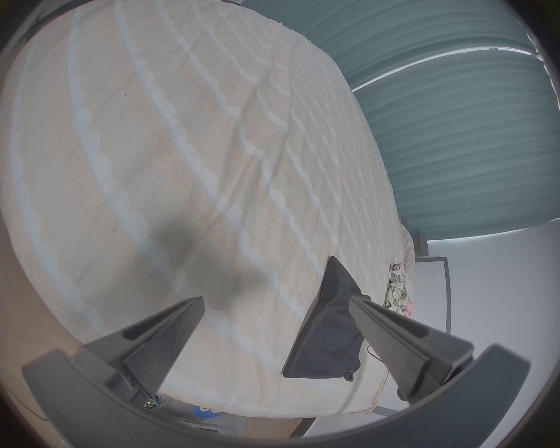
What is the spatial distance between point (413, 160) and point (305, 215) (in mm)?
1592

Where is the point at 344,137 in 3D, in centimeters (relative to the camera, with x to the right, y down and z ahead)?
(20.2, -26.8, 43.6)

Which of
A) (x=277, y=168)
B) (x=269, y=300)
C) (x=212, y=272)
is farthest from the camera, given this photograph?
(x=277, y=168)

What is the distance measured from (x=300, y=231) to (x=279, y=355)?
0.566 feet

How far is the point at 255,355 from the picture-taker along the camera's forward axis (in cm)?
14.6

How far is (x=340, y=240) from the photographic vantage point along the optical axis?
0.313 m

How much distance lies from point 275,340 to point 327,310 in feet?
0.300

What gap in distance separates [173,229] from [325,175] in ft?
0.907

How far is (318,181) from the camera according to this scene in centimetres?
28.0

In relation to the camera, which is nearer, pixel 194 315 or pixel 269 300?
pixel 194 315

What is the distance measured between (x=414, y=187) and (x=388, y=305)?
4.350ft

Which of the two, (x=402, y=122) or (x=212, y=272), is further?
(x=402, y=122)

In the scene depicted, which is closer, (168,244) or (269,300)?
(168,244)

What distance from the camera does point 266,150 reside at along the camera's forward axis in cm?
19.5

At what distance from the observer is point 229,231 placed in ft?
0.490

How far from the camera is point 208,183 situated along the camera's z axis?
0.455 ft

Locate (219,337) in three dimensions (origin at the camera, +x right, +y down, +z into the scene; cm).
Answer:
(-5.7, 10.9, 12.5)

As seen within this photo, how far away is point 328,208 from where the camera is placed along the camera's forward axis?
291 millimetres

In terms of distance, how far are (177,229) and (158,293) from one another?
0.054 m

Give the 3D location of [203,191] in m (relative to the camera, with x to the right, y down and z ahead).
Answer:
(-0.070, -0.030, 0.134)

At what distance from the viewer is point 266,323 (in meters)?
0.165

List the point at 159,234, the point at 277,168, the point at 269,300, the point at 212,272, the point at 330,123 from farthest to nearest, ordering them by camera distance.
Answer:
the point at 330,123, the point at 277,168, the point at 269,300, the point at 212,272, the point at 159,234

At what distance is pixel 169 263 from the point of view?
109 millimetres
